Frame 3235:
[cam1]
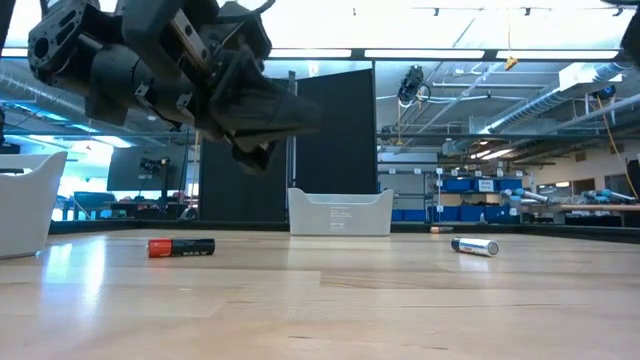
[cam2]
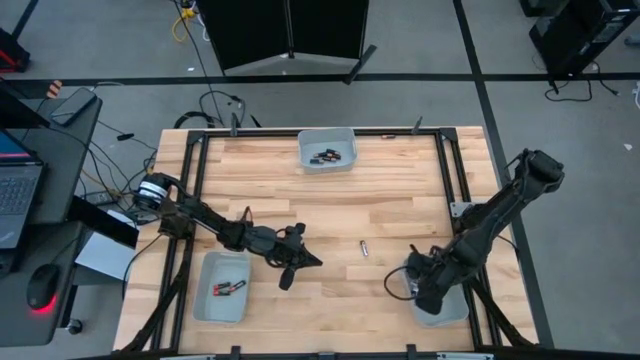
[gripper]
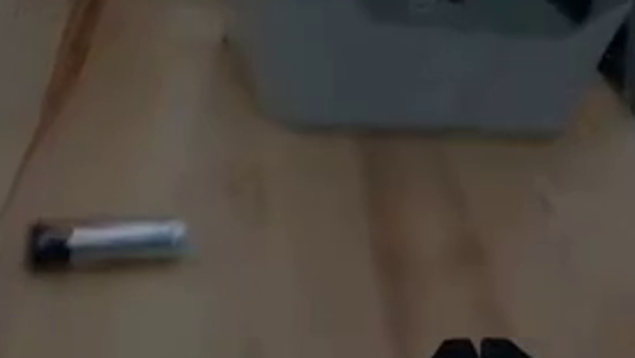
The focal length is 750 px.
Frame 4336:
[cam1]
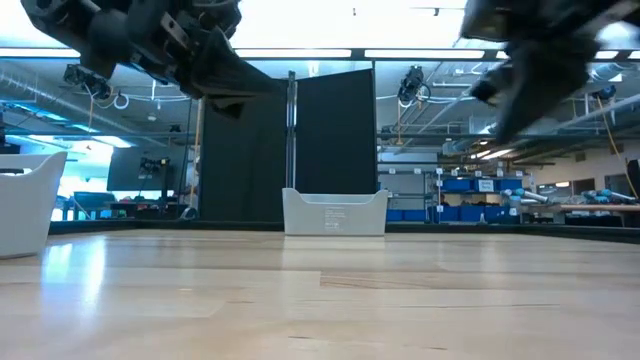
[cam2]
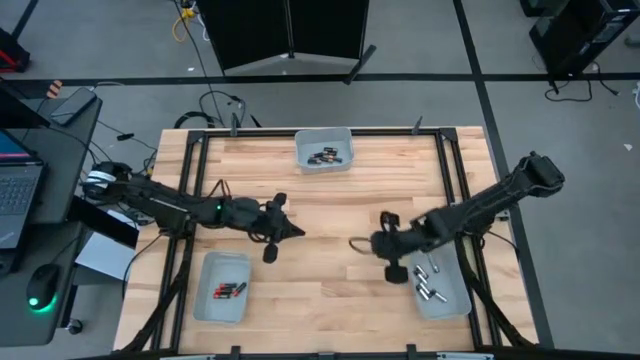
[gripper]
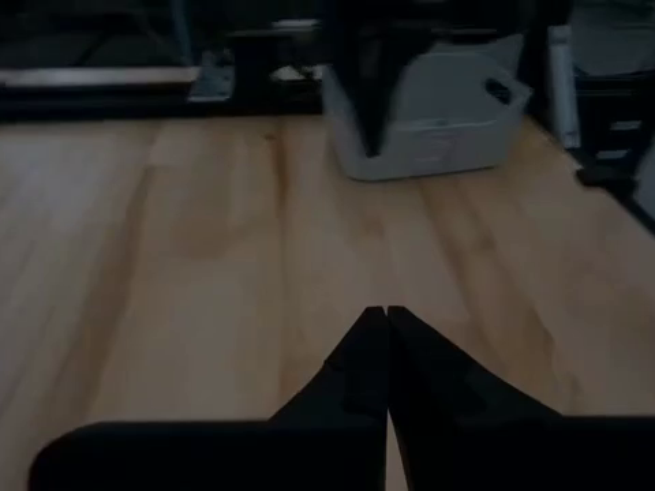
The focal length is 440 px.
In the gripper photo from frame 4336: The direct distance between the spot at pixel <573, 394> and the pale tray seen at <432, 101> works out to 37.3 centimetres.
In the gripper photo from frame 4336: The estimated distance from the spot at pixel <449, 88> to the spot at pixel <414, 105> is 4.8 centimetres.
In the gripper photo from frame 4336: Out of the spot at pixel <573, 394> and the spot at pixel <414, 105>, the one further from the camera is the spot at pixel <414, 105>.
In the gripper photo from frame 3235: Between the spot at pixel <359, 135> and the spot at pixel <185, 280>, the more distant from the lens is the spot at pixel <359, 135>.
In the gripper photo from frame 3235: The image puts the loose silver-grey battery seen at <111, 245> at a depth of 25.7 centimetres.
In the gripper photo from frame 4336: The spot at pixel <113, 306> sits 32.3 centimetres from the camera.
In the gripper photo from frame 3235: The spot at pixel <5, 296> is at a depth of 24.3 centimetres.
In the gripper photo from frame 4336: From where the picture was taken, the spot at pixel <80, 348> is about 29.5 centimetres away.
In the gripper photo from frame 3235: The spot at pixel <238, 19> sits 39.4 centimetres from the camera.
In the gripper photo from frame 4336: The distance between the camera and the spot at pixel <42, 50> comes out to 301.9 centimetres.
